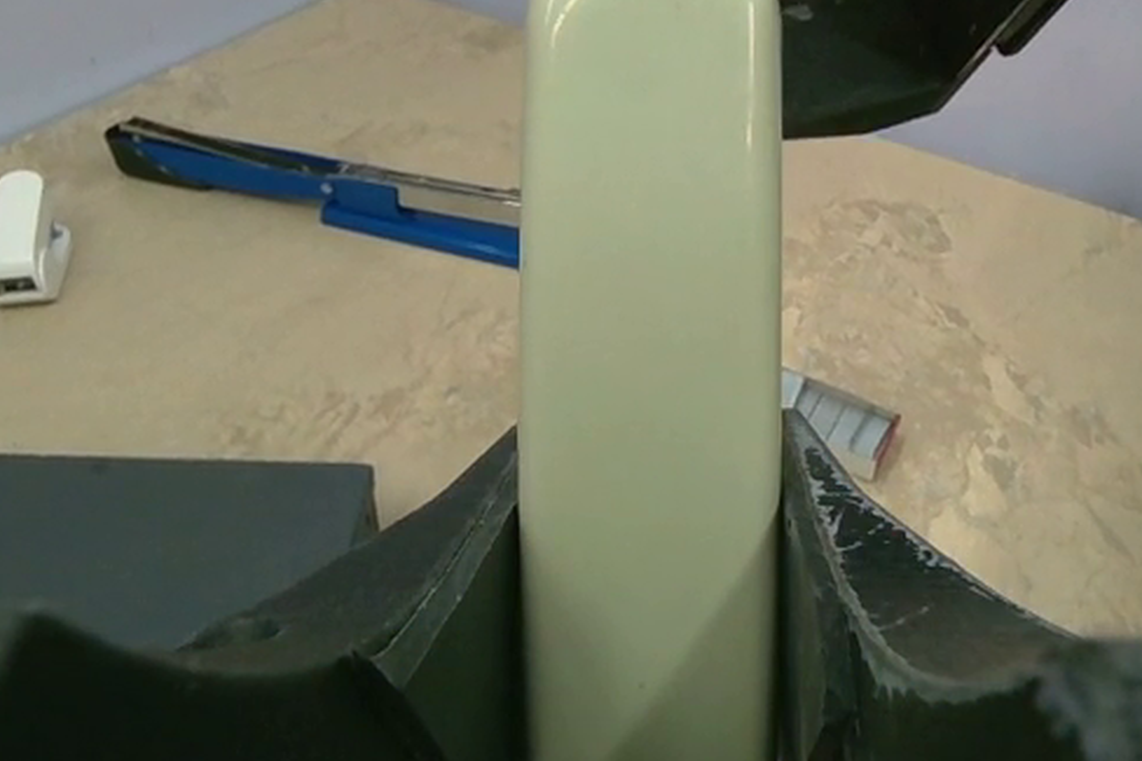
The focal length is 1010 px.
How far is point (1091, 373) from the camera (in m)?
0.55
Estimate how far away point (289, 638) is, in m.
0.07
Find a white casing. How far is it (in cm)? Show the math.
Pixel: (24, 244)
Edge pixels: (24, 172), (24, 303)
Apparent size = 303 − 172 = 131 px
True size ≈ 6.8 cm
Distance from the camera = focal length × true size / apparent size = 1010 × 6.8 / 131 = 52.4 cm
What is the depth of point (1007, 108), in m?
0.72
